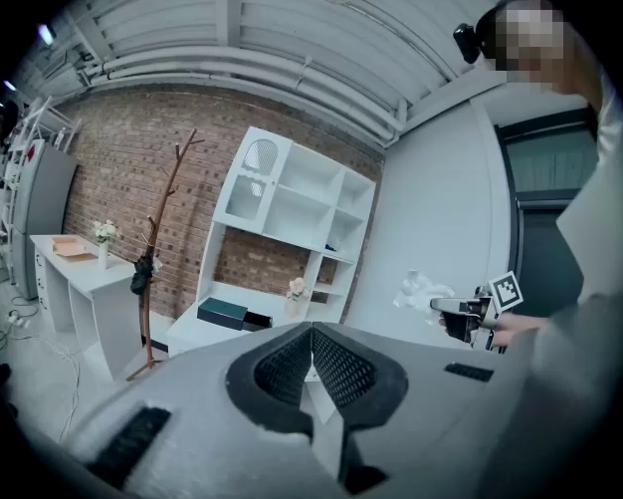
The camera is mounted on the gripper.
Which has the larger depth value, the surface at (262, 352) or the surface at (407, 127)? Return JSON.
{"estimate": "surface at (407, 127)"}
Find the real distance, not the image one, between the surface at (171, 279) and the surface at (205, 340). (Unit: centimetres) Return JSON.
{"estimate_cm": 81.7}
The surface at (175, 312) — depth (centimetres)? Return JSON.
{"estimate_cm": 95.2}
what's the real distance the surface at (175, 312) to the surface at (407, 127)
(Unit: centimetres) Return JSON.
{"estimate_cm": 283.6}
